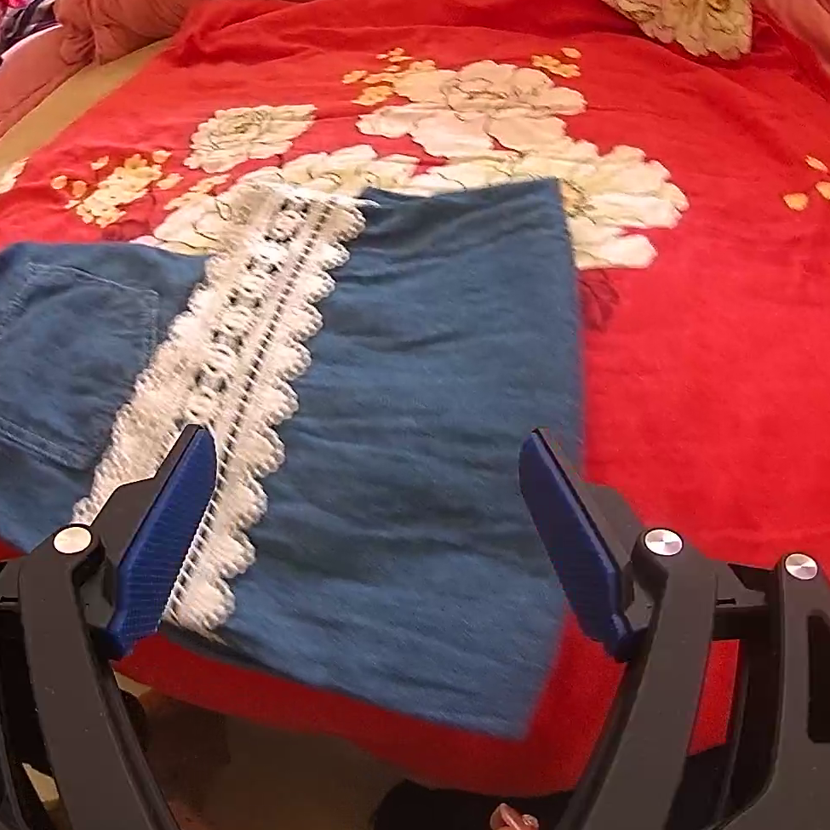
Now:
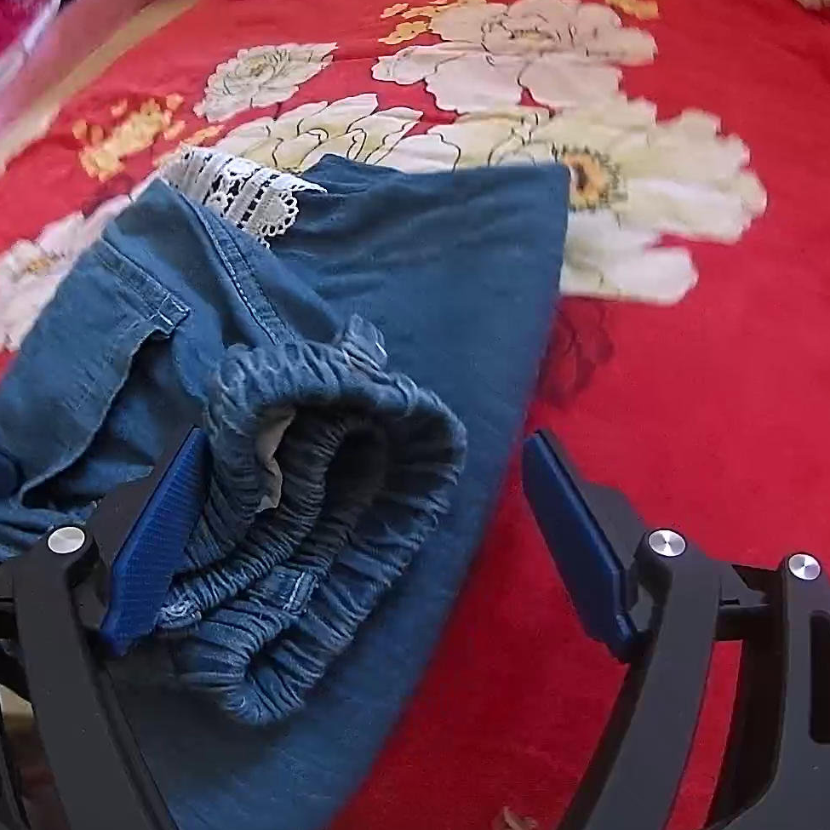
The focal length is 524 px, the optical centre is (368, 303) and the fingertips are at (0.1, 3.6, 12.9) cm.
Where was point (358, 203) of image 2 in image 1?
[414, 210]
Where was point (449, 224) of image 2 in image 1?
[488, 220]
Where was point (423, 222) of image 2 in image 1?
[465, 221]
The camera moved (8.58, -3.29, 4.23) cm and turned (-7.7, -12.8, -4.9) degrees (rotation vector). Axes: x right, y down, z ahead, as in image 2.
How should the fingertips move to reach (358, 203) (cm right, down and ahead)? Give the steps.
Match in image 1: (414, 210)
Lens distortion: small
Without the rotation = (414, 210) rotated by (7.7, 12.8, 4.9) degrees = (552, 138)
Disparity in x = 552 − 358 = 194 px
Pixels from centre = 552 − 368 = 184 px
Depth = (focal length × move right − pixels from centre × move ahead) / disparity = (524 × 8.58 − 184 × 4.23) / 194 = (4495.92 − 778.32) / 194 = 3717.6 / 194 = 19.2 cm
Right of the camera = (x − centre x) × depth / focal length = (358 − 368) × 19.2 / 524 = -0.4 cm
Down from the camera = (y − centre y) × depth / focal length = (203 − 303) × 19.2 / 524 = -3.7 cm
Offset = (right, down, depth) − fingertips = (-0.4, -3.7, 19.2) − (0.1, 3.6, 12.9) = (-0.5, -7.3, 6.3) cm
Between the fingers? no
